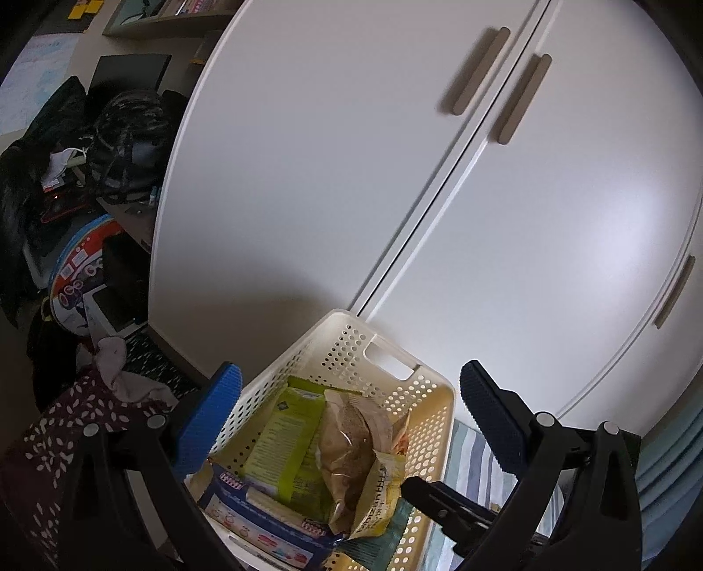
Operator: depth check: pixel (332,444) vs pixel (563,232), which is farther
Robot: pixel (563,232)
Operator: depth check: pixel (233,251) vs pixel (280,67), which is farther
Robot: pixel (233,251)
Operator: depth check: pixel (440,66) vs pixel (236,504), which is farther
Robot: pixel (440,66)
